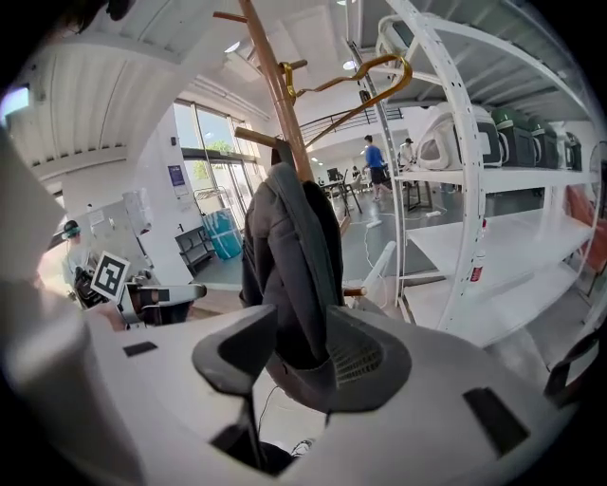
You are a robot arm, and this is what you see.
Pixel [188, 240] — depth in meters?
2.40m
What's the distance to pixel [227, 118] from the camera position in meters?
4.07m
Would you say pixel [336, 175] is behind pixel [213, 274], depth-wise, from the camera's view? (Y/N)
Y
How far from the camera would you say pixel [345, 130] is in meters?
4.95m
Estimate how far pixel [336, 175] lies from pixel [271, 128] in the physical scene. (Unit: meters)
3.90m
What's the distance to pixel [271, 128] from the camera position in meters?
5.56m
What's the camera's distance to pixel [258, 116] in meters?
5.19m
